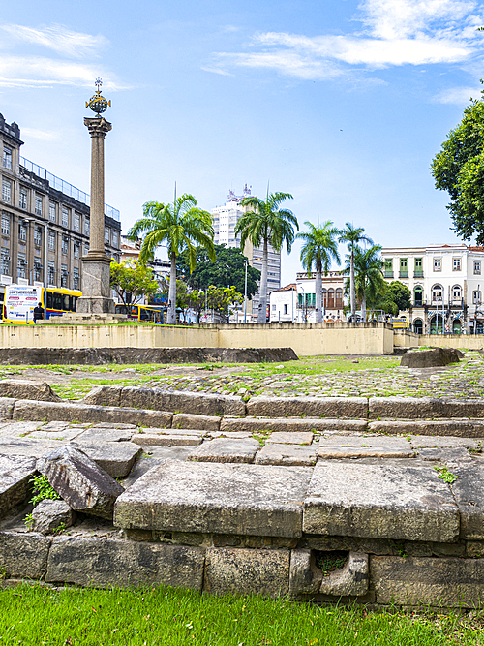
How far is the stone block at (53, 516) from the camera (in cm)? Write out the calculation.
Opposite edges: (32, 516), (75, 516)
Physical size ≈ 26.4 cm
Size in the image = 75 - 32 = 43 px
Focal length ≈ 550 px
Distance = focal length × physical size / size in the image = 550 × 26.4 / 43 = 337.7 cm
